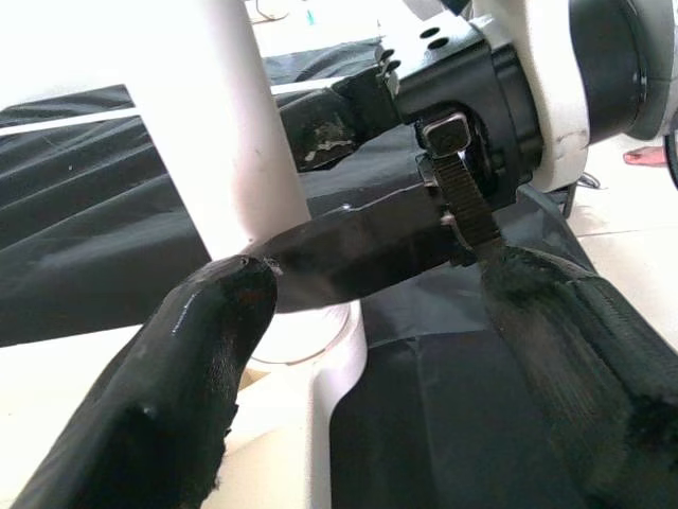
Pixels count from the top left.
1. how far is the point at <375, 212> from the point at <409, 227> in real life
Around 1.0 cm, point to point.
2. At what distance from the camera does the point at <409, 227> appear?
11.2 cm from the camera.
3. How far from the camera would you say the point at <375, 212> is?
I'd estimate 11.3 cm.
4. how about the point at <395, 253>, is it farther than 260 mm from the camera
No.
